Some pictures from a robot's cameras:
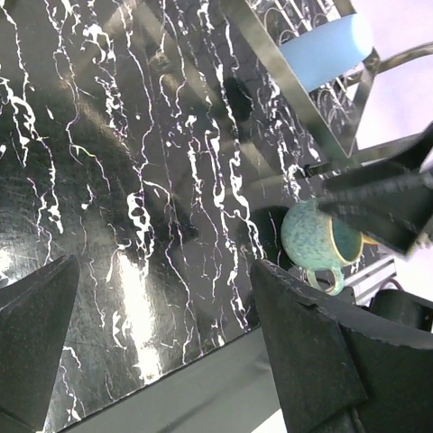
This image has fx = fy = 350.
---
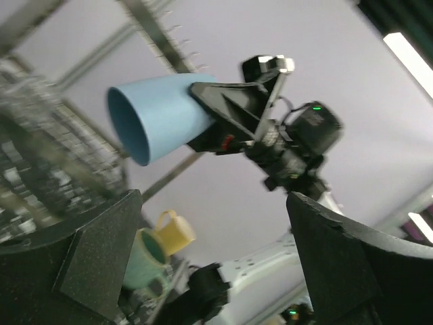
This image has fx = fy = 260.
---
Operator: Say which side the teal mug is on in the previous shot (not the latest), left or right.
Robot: Right.
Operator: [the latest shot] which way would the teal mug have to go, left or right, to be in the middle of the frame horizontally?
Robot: Right.
